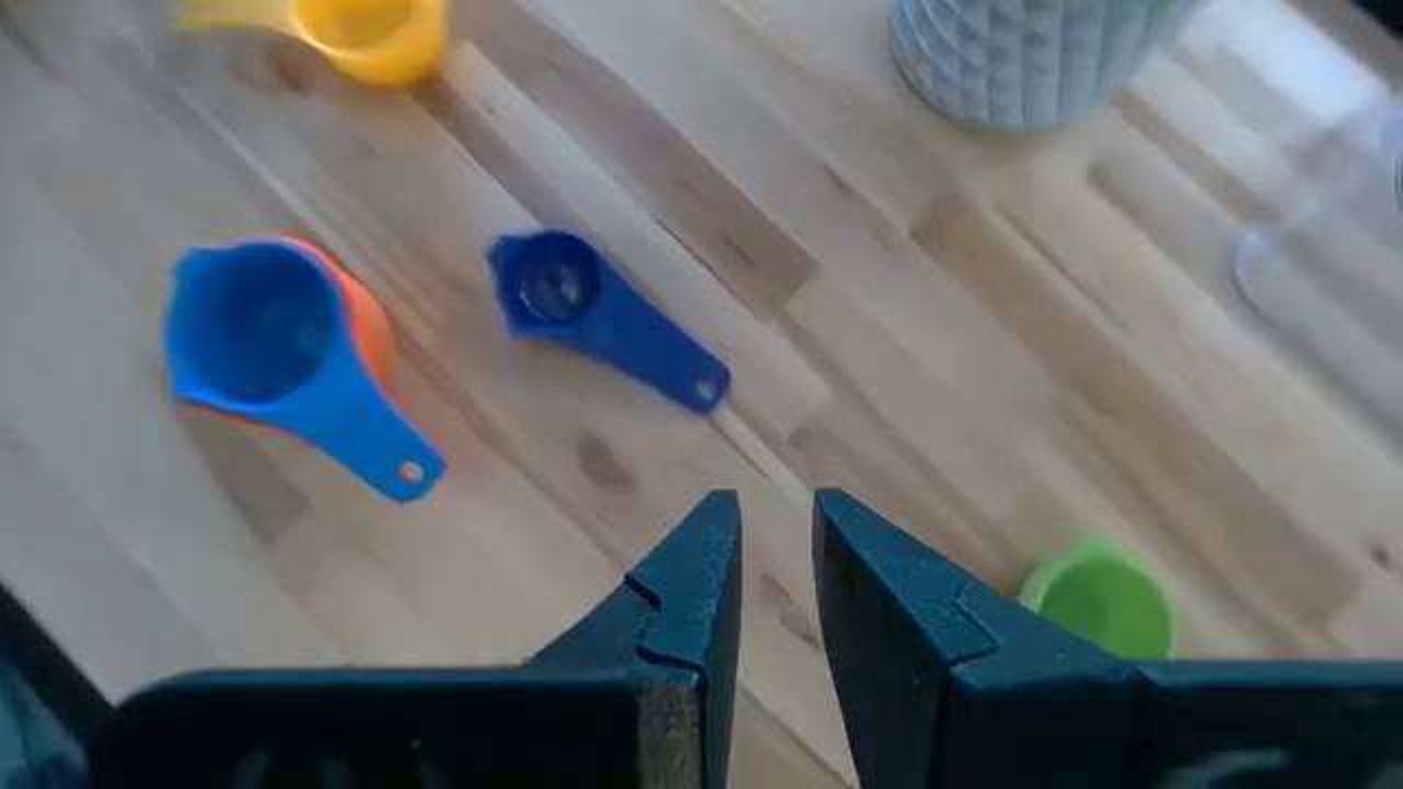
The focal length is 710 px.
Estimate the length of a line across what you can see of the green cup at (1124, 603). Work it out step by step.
Physical size ≈ 6.3 cm
Edges: (1045, 561), (1173, 629)
Size in pixels = √((1173 − 1045)² + (629 − 561)²) = 145 px
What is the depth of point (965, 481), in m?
0.361
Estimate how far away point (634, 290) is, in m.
0.371
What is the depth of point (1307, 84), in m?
0.388
